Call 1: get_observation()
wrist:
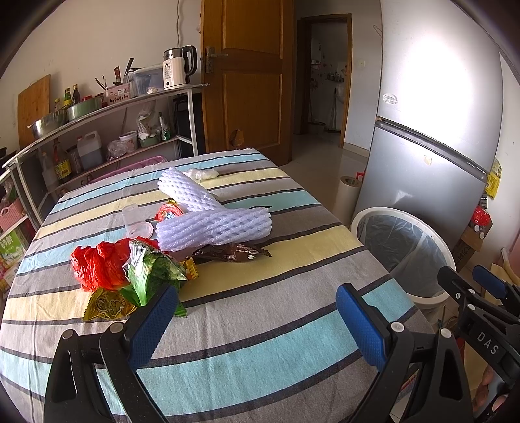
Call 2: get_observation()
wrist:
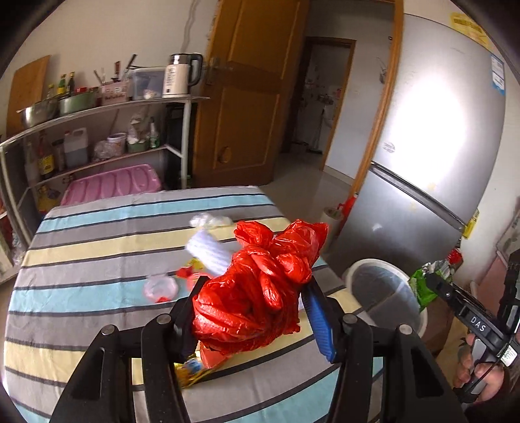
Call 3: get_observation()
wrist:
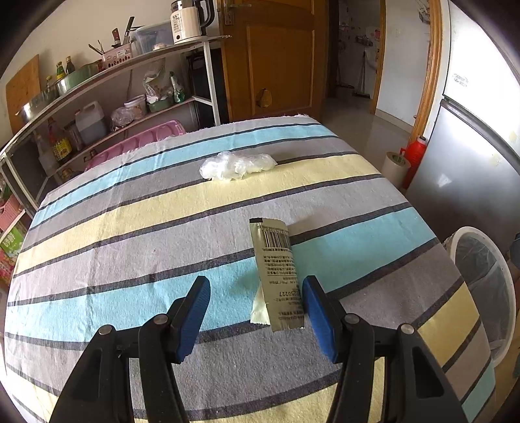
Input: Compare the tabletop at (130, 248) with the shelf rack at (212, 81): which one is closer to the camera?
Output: the tabletop
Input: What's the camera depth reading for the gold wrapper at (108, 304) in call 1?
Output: ~132 millimeters
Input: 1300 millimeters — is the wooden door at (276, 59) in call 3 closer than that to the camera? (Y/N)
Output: Y
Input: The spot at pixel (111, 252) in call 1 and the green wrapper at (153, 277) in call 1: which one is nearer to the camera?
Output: the green wrapper at (153, 277) in call 1
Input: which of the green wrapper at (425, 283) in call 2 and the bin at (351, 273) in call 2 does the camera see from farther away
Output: the bin
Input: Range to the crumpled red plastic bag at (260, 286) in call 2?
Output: ~89 millimeters
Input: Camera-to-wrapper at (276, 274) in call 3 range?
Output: ~119 millimeters
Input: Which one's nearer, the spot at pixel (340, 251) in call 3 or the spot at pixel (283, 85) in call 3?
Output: the spot at pixel (340, 251) in call 3
